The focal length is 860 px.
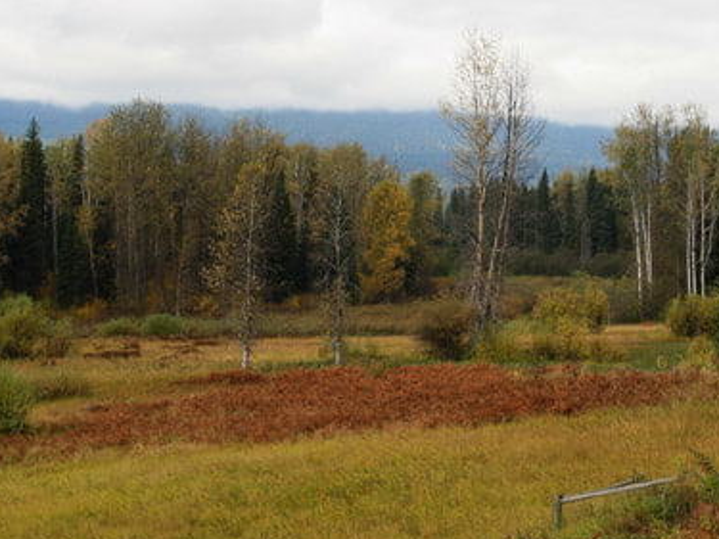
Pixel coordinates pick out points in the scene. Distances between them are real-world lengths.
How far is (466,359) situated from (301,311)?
3433cm

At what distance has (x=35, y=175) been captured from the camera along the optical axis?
81050 mm

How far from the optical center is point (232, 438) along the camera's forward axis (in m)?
26.8

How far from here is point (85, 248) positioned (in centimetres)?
7645

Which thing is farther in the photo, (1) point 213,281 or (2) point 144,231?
(2) point 144,231

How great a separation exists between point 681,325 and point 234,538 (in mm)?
39693

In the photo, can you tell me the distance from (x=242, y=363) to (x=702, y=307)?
27397 millimetres

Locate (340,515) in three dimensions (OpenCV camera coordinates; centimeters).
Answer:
(-35, 506, 1775)

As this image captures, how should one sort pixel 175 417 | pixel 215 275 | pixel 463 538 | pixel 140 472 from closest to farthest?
pixel 463 538 → pixel 140 472 → pixel 175 417 → pixel 215 275

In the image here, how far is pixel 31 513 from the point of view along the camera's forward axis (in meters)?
19.7

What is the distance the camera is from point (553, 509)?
15.2 meters

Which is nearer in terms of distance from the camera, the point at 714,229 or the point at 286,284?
the point at 714,229

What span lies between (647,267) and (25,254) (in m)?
51.9

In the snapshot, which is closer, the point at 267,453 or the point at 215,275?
the point at 267,453

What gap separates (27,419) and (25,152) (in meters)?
54.8

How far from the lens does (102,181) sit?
77.8 metres

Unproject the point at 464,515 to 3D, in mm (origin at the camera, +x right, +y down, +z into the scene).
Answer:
(2065, 4777, 16419)

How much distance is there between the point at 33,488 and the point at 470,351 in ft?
79.1

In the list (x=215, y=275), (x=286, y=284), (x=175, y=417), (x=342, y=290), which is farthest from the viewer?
(x=286, y=284)

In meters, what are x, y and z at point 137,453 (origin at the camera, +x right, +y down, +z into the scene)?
(-6.37, 5.41, 26.15)

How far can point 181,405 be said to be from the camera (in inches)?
1322

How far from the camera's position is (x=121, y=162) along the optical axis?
76263 mm

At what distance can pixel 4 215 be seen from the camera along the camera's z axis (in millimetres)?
74571
